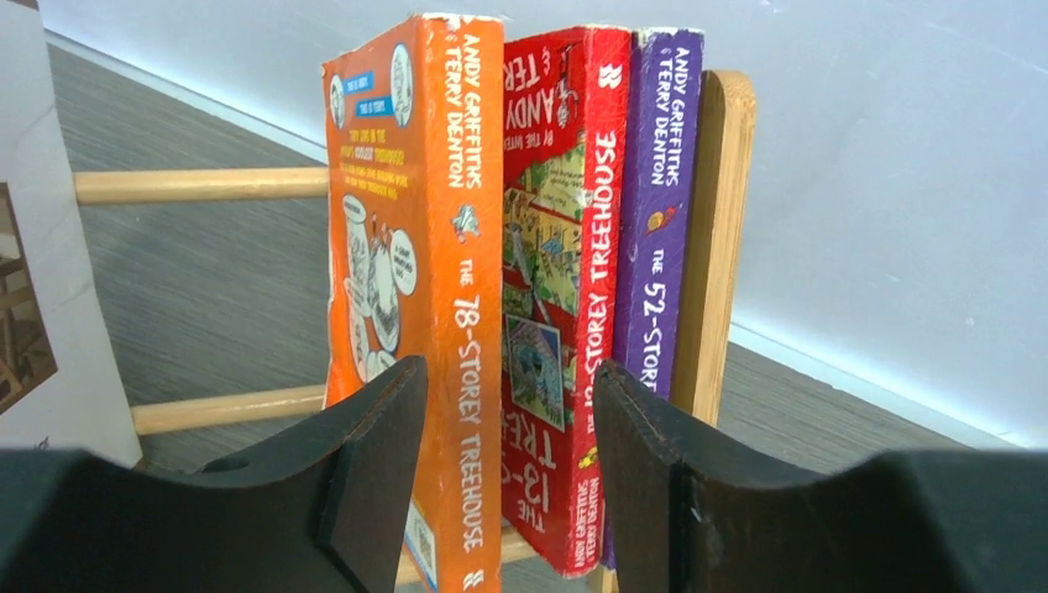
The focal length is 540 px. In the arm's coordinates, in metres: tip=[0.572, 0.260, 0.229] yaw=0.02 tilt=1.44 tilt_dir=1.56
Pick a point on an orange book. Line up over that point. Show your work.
Orange book: at (422, 247)
Where the gripper would land: (493, 397)
Error right in the image ≈ -0.026 m
Error up in the image ≈ 0.031 m
Image right, in the arm's axes = (cos(yaw), sin(yaw)) = (cos(0.02), sin(0.02)) = (1.000, 0.020)
Image up, in the arm's axes = (-sin(yaw), cos(yaw)) = (-0.020, 1.000)
Move = error right · image right + error up · image up = -0.026 · (1.000, 0.020) + 0.031 · (-0.020, 1.000) = (-0.027, 0.030) m
Target = tip + move = (0.572, 0.260) + (-0.027, 0.030) = (0.545, 0.290) m
Length of the move = √((-0.027)² + 0.030²) = 0.040 m
Lined up already (within 0.02 m)? 0.040 ≥ 0.02, so no
